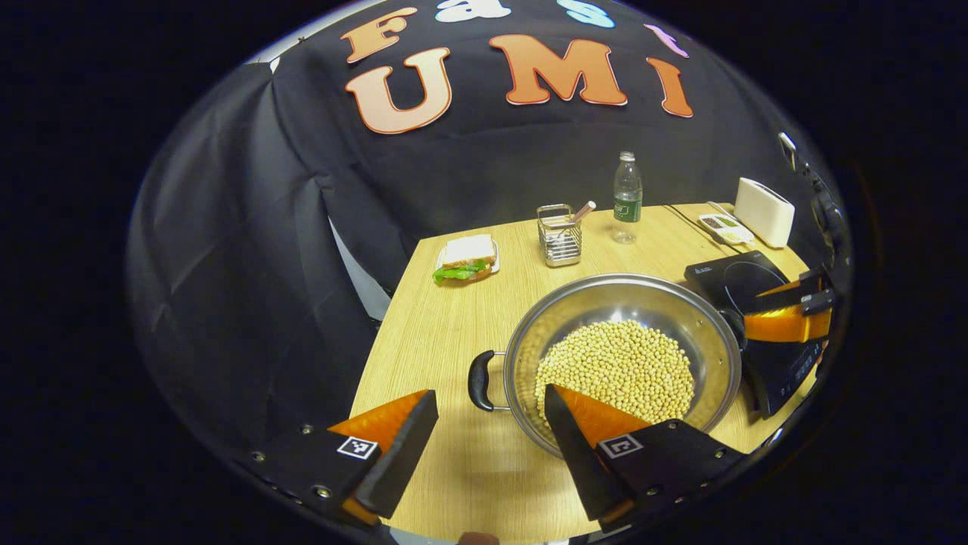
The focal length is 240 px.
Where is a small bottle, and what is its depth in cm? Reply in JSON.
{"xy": [626, 190], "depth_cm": 39.0}
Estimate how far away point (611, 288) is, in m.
0.285
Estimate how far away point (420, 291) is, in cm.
46.3
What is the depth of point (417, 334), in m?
0.364
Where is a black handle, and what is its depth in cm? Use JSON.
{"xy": [479, 379], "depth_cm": 20.5}
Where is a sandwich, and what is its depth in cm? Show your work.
Location: (469, 256)
Opposite edges: (439, 263), (495, 253)
Apparent size = √((495 - 439)² + (263 - 253)²) = 57 px
Physical size ≈ 10.8 cm
Distance = focal length × physical size / apparent size = 240 × 10.8 / 57 = 45.5 cm
